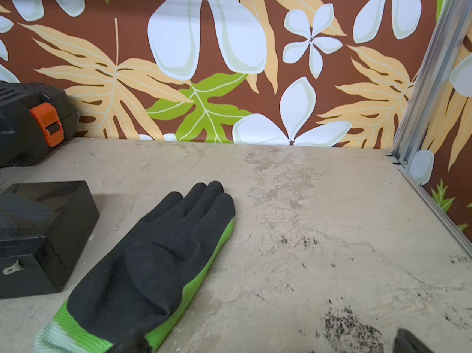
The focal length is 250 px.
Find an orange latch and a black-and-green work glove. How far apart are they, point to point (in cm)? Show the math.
Orange latch: at (43, 112), depth: about 36.6 cm
Black-and-green work glove: at (138, 288), depth: about 20.3 cm
Difference in the image plane: about 28.7 cm
Depth difference = 36.6 - 20.3 = 16.3 cm
Straight-line distance = sqrt(difference in the image plane^2 + depth difference^2) = sqrt(28.7^2 + 16.3^2) = 33.0 cm
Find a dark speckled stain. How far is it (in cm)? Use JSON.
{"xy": [354, 338], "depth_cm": 20.4}
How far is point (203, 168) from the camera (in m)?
0.389
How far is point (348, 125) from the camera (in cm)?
49.2
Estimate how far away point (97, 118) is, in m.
0.463
